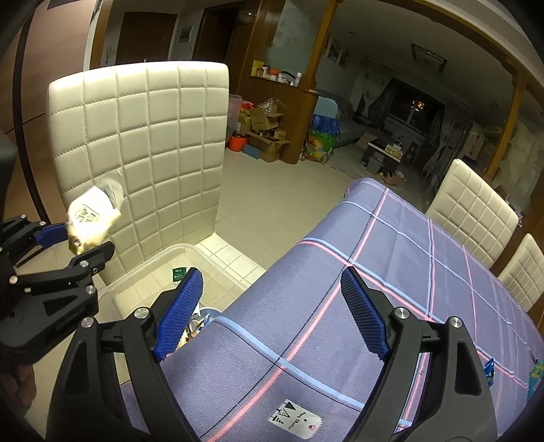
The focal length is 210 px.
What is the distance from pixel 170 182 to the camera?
16.22 inches

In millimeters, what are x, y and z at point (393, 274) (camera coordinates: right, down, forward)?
(185, 86, 272)

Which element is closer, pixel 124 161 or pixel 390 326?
pixel 390 326

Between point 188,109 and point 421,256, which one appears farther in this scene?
point 188,109

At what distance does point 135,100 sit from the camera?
0.261m

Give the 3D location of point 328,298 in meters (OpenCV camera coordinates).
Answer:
(0.064, 0.091, 0.219)

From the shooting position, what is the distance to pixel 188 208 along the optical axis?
1.640ft

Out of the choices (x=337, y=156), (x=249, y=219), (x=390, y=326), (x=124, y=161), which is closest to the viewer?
(x=390, y=326)

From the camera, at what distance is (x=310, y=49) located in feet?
5.795

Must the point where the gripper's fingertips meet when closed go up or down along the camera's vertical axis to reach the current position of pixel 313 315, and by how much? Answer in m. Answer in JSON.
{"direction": "down", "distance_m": 0.065}

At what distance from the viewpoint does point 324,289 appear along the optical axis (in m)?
0.229

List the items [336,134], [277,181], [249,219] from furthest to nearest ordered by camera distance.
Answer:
[336,134]
[277,181]
[249,219]

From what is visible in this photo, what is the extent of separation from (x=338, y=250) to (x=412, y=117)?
5939 millimetres

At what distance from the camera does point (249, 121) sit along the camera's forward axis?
2.077 metres

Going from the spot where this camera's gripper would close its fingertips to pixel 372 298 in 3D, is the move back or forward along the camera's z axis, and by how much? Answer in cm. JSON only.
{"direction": "back", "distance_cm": 4.5}

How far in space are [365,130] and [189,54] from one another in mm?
3813

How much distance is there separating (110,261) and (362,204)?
55.7 centimetres

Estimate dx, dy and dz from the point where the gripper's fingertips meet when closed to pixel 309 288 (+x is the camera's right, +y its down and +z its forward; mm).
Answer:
(41, 42, 96)

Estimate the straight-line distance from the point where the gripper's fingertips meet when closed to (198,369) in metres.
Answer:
0.107

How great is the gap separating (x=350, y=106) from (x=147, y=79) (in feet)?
18.213

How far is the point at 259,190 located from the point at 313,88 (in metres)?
1.261

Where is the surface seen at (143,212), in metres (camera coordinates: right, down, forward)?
(-0.273, -0.013, 0.389)

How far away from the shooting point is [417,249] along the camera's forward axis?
0.339 meters

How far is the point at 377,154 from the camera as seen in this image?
2801mm

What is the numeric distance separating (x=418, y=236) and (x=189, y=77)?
58.2 cm

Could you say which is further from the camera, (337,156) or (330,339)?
(337,156)

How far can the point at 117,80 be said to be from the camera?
8.50 inches
